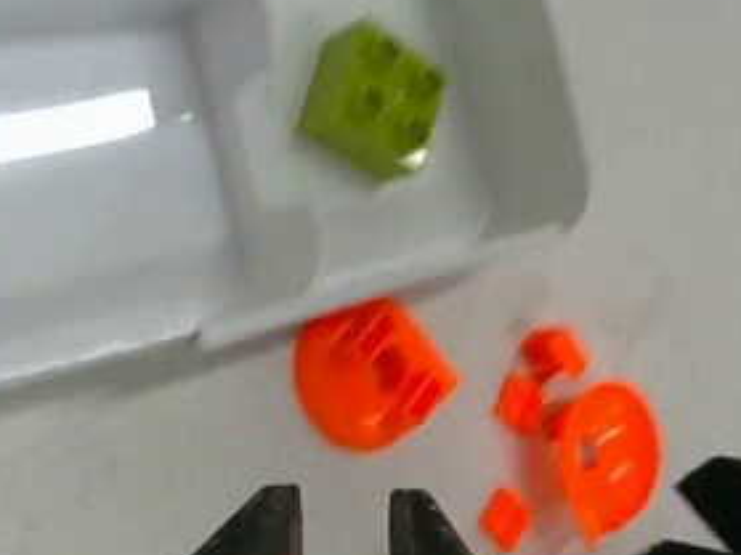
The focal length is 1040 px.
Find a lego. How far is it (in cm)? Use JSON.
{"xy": [373, 104], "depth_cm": 27.9}
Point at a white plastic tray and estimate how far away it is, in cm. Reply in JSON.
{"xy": [41, 163], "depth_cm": 24.3}
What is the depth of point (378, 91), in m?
0.277
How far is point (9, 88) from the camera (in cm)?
23.9
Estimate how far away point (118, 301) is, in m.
0.254
